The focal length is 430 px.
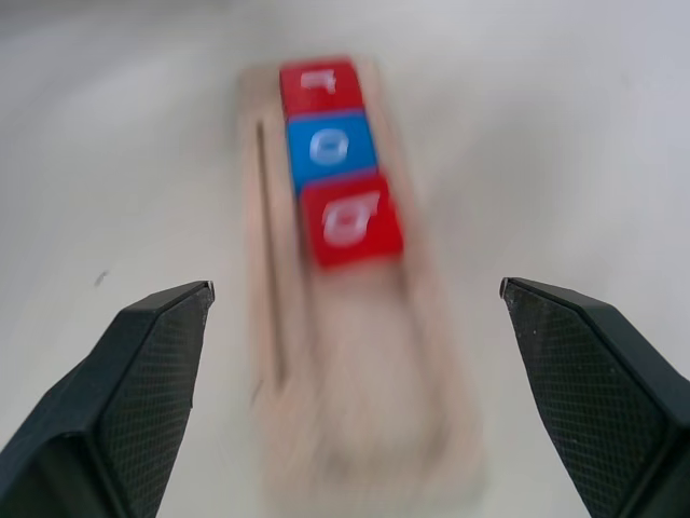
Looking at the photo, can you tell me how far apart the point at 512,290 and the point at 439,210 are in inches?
2.72

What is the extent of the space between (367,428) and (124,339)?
0.087 meters

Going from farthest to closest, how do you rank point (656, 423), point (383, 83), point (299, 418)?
1. point (383, 83)
2. point (299, 418)
3. point (656, 423)

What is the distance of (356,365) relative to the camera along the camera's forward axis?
0.460ft

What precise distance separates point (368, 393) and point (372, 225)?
0.057m

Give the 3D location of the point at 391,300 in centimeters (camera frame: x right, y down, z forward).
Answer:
(1.8, 1.5, 15.0)

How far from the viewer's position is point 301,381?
13.7 cm

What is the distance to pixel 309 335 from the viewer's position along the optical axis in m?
0.144

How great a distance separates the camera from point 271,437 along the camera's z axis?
12.8 cm

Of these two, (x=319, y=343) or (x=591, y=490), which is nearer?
(x=591, y=490)

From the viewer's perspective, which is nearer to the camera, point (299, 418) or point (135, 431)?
point (135, 431)

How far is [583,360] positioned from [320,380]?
0.278 ft

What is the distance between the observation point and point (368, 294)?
151 mm

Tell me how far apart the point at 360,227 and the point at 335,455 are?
7.5 centimetres

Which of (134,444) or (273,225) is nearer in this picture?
(134,444)

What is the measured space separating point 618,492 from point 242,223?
0.446ft

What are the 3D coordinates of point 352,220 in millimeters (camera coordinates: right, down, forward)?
(4, -13, 150)

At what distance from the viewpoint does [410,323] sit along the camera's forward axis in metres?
0.146

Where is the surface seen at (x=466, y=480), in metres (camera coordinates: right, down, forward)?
(0.037, 0.065, 0.123)

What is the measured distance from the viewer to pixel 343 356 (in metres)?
0.141

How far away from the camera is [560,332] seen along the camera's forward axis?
7.8 centimetres

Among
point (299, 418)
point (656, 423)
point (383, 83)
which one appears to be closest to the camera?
point (656, 423)

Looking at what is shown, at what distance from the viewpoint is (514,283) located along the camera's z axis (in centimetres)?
10.0
